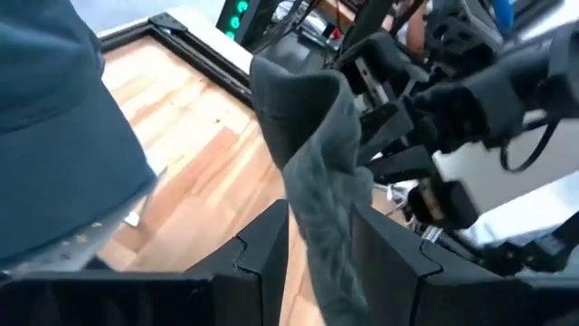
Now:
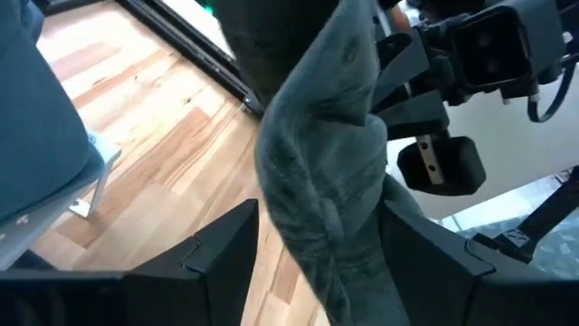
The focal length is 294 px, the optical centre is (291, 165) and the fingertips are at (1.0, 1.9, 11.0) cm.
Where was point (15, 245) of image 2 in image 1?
[88, 249]
